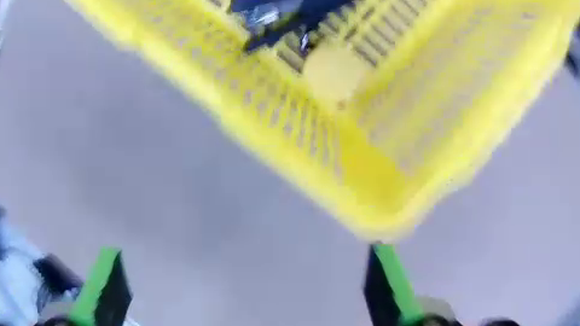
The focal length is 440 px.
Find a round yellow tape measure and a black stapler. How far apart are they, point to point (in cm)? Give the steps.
Round yellow tape measure: pixel (334, 73), depth ≈ 43.0 cm
Black stapler: pixel (291, 3), depth ≈ 38.5 cm
Gap across the image ≈ 7.5 cm
Depth gap = 43.0 - 38.5 = 4.5 cm
Distance = √(gap across the image² + depth gap²) = √(7.5² + 4.5²) = 8.7 cm
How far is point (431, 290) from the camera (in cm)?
46.5
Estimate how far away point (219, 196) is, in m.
0.471
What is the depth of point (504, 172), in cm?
43.4
